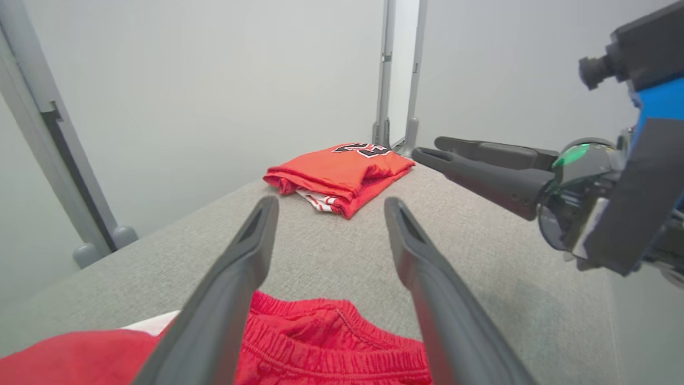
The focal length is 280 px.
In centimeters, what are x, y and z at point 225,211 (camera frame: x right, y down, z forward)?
(-16.3, 2.7, 38.6)

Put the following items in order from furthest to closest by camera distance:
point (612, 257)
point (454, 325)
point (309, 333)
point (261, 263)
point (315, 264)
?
point (315, 264) → point (309, 333) → point (612, 257) → point (261, 263) → point (454, 325)

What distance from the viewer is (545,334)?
22.5cm

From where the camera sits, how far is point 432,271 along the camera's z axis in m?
0.074

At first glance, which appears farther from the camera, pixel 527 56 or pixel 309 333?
pixel 527 56

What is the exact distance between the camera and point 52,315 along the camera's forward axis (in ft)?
0.778

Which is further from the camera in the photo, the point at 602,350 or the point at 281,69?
the point at 281,69

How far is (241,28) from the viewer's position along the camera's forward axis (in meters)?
0.623

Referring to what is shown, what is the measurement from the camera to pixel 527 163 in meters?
0.189

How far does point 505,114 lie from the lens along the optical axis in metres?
0.920

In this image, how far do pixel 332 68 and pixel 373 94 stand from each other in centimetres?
29.8

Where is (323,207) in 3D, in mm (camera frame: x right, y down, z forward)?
(-24, 20, 360)

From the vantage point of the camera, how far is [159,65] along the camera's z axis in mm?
517

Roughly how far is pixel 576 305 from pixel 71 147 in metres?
0.734

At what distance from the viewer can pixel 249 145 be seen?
741 mm

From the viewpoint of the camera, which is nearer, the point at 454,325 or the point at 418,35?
the point at 454,325

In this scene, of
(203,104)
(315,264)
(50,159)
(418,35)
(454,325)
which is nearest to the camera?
(454,325)

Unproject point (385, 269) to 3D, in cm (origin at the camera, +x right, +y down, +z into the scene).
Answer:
(4.4, 7.8, 27.8)

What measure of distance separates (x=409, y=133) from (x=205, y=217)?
99.4 centimetres

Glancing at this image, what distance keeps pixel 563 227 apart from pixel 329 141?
90.3 centimetres

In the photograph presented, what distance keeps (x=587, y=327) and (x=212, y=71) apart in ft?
2.400

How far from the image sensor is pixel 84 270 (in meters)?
0.297

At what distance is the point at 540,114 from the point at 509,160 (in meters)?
0.856
